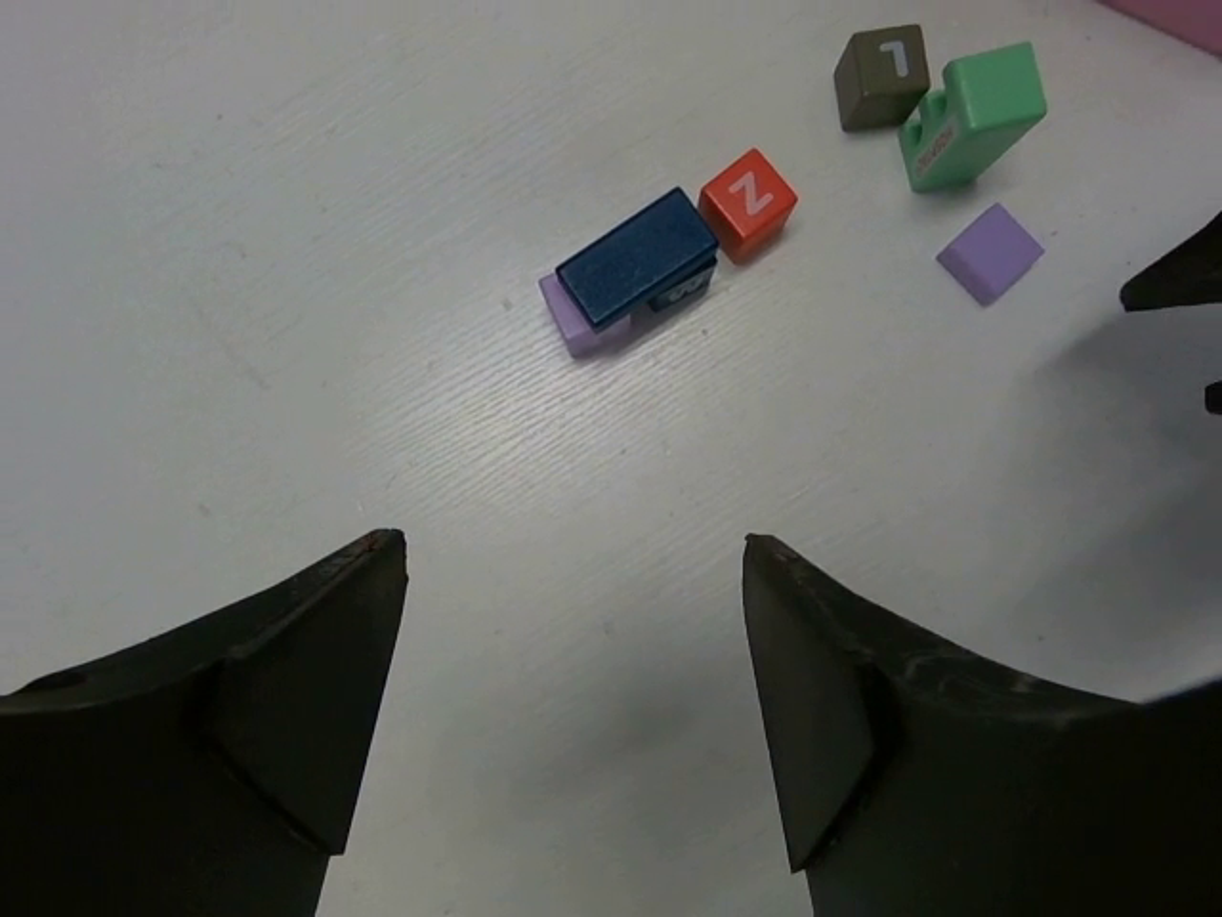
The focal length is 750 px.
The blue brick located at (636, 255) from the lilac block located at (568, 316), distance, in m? Straight line: 0.038 m.
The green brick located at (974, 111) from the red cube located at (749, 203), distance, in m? Straight line: 0.088 m.
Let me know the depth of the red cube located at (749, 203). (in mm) It's roughly 308 mm from the lens.
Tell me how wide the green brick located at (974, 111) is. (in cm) Looks like 6.3 cm.
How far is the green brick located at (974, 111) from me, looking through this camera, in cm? I'd estimate 27.7 cm.
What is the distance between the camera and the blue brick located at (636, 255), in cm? Somewhere near 29.5 cm.
